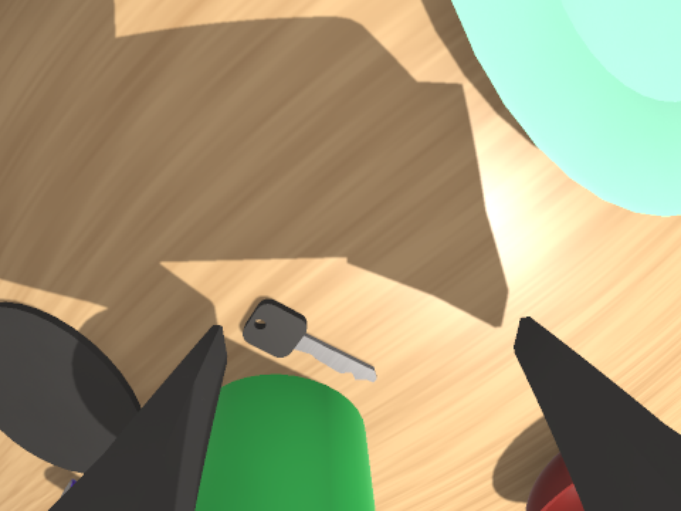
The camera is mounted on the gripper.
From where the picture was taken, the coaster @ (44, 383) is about 15.0 cm away.
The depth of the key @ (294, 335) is 14.3 cm.
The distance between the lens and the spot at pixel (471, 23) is 9.3 cm.
